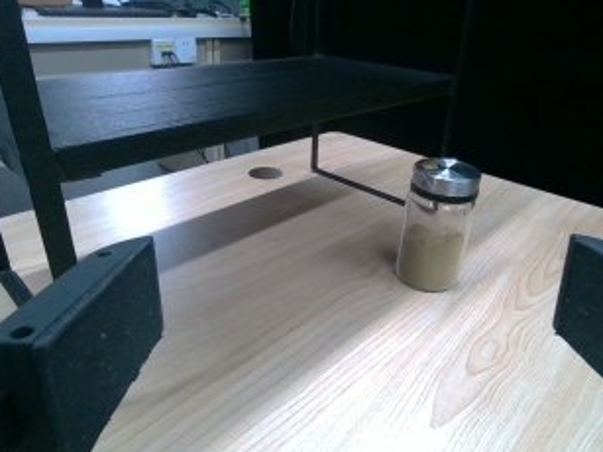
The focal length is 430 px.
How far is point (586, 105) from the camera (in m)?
1.12
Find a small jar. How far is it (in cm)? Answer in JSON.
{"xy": [440, 197], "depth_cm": 43.0}
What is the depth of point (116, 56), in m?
1.53
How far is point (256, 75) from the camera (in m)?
0.50
